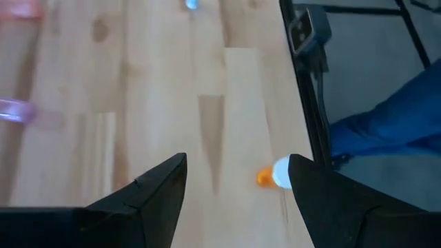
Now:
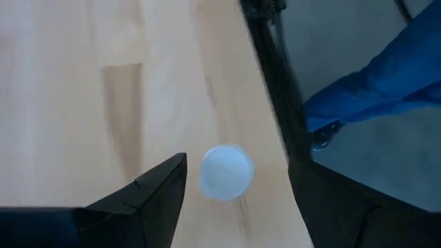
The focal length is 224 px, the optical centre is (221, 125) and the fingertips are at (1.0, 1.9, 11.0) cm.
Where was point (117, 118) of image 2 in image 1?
[207, 134]
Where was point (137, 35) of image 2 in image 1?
[221, 74]
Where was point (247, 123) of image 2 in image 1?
[290, 144]
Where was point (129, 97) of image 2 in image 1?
[215, 119]
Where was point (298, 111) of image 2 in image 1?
[326, 139]
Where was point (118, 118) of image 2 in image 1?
[207, 133]
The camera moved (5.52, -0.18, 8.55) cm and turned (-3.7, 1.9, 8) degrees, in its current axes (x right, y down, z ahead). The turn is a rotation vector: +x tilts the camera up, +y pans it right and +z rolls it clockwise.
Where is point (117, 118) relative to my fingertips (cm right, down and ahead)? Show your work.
Match in image 1: (207, 134)
Lens distortion: small
Without the rotation = (207, 134) rotated by (3.7, -1.9, -8) degrees = (200, 122)
Shift in x = 200 - 117 = 83 px
Pixels from centre = 200 - 221 = -21 px
Depth = (focal length * move right - pixels from centre * move ahead) / shift = (224 * 5.52 - (-21) * 8.55) / 83 = (1236.48 - (-179.55)) / 83 = 1416.03 / 83 = 17.1 cm
Right of the camera = (x - centre x) * depth / focal length = (117 - 221) * 17.1 / 224 = -7.9 cm
Down from the camera = (y - centre y) * depth / focal length = (118 - 125) * 17.1 / 224 = -0.5 cm
From the fingertips = (right, down, depth) - fingertips = (-7.9, -0.5, 17.1) - (1.0, 1.9, 11.0) = (-8.9, -2.4, 6.1) cm
Would the fingertips close on that exact spot? no
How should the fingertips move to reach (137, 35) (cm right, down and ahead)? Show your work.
Match in image 1: (221, 74)
Lens distortion: small
Without the rotation = (221, 74) rotated by (3.7, -1.9, -8) degrees = (205, 60)
Shift in x = 205 - 137 = 68 px
Pixels from centre = 205 - 221 = -16 px
Depth = (focal length * move right - pixels from centre * move ahead) / shift = (224 * 5.52 - (-16) * 8.55) / 68 = (1236.48 - (-136.8)) / 68 = 1373.28 / 68 = 20.2 cm
Right of the camera: about -7.7 cm
Down from the camera: about -8.3 cm
From the fingertips = (right, down, depth) - fingertips = (-7.7, -8.3, 20.2) - (1.0, 1.9, 11.0) = (-8.7, -10.2, 9.2) cm
Would the fingertips close on that exact spot? no
